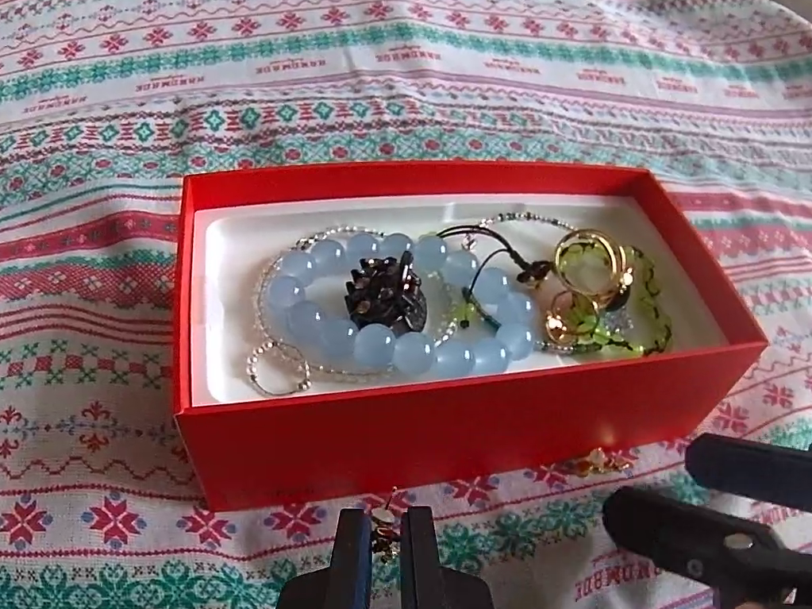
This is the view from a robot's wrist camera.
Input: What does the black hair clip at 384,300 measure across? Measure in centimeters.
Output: 2.2 cm
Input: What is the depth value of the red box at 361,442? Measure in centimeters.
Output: 15.3 cm
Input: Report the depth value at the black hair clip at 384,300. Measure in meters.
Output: 0.168 m
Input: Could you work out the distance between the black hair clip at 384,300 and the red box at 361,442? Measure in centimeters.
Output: 4.2 cm
